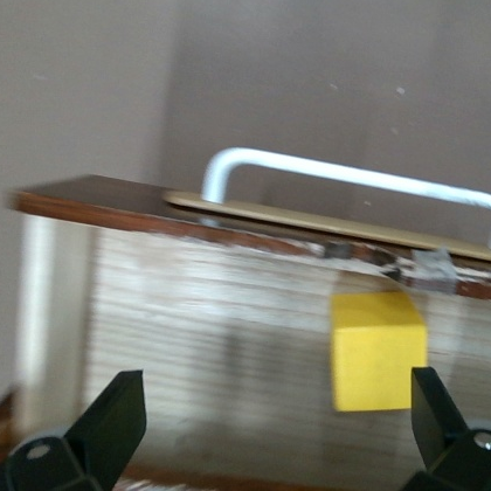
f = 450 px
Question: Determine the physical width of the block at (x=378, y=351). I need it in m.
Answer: The breadth of the block at (x=378, y=351) is about 0.049 metres.

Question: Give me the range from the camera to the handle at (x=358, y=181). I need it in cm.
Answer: Along the camera's viewing axis, the handle at (x=358, y=181) is 22.9 centimetres out.

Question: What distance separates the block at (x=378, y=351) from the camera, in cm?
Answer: From the lens, the block at (x=378, y=351) is about 22.8 centimetres away.

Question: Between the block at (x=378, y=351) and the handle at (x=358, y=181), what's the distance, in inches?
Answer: The straight-line distance between the block at (x=378, y=351) and the handle at (x=358, y=181) is 3.4 inches.

